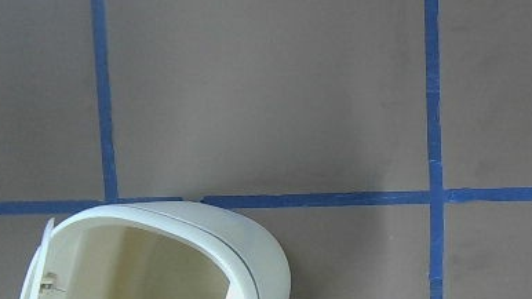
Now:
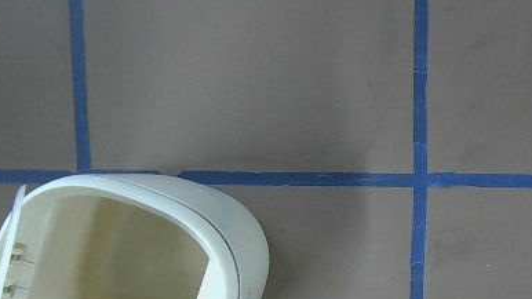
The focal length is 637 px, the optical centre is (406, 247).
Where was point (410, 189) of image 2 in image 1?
[426, 206]
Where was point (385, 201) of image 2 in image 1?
[402, 219]
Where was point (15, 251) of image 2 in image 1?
[46, 280]
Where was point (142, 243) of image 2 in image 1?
[168, 267]
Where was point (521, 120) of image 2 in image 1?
out of view
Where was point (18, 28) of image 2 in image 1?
[46, 65]
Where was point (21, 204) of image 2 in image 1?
[50, 236]
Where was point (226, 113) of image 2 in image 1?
[245, 139]
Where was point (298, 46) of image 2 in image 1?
[312, 70]
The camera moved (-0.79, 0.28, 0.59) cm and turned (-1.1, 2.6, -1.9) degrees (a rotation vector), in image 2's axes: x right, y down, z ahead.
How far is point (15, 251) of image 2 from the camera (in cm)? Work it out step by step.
Match in image 1: (46, 280)
Lens distortion: small
Corrected for the turn = (46, 280) rotated by (1.1, -2.6, 1.9) degrees = (6, 256)
Shift in x = 6 - 15 = -9 px, too small to triangulate
Estimated depth ~ 33.2 cm
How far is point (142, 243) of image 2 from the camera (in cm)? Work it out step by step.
Match in image 1: (168, 267)
Lens distortion: small
Corrected for the turn = (168, 267) rotated by (1.1, -2.6, 1.9) degrees = (134, 246)
Shift in x = 134 - 142 = -8 px, too small to triangulate
Estimated depth ~ 46.6 cm
